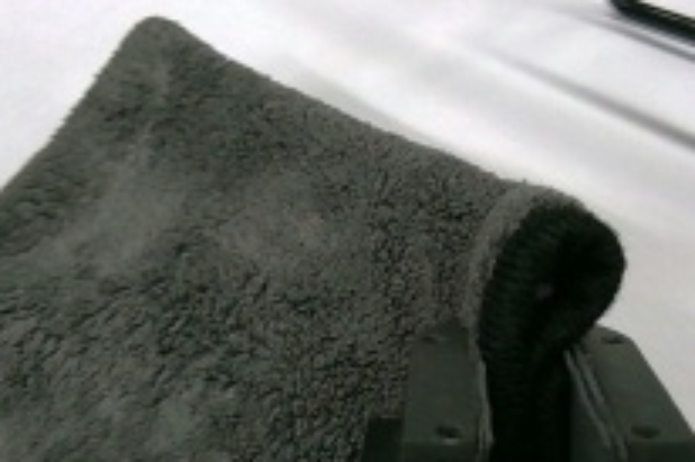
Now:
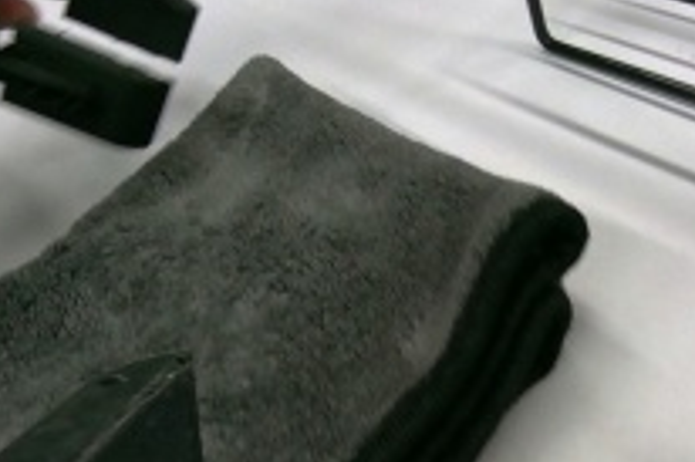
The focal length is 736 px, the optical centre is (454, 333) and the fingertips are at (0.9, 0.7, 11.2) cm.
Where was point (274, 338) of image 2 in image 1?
[223, 461]
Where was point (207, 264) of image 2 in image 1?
[113, 344]
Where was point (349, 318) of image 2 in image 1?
[333, 428]
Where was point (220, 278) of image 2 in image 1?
[135, 365]
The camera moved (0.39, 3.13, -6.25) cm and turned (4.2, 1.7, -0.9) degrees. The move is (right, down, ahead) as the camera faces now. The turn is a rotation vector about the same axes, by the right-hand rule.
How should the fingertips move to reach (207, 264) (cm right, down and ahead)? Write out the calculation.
Match in image 1: (113, 344)
Lens distortion: small
Without the rotation = (113, 344) rotated by (-4.2, -1.7, 0.9) degrees = (84, 393)
Parallax in y = 393 - 264 = 129 px
Pixels from centre = 393 - 333 = 60 px
Depth = (focal length · move down - pixels from centre · move ahead) / parallax = (736 · 3.13 - 60 · (-6.25)) / 129 = (2303.68 - (-375)) / 129 = 2678.68 / 129 = 20.8 cm
Right of the camera = (x - centre x) · depth / focal length = (207 - 454) · 20.8 / 736 = -7.0 cm
Down from the camera = (y - centre y) · depth / focal length = (264 - 333) · 20.8 / 736 = -1.9 cm
From the fingertips = (right, down, depth) - fingertips = (-7.0, -1.9, 20.8) - (0.9, 0.7, 11.2) = (-7.9, -2.6, 9.6) cm
Between the fingers? no
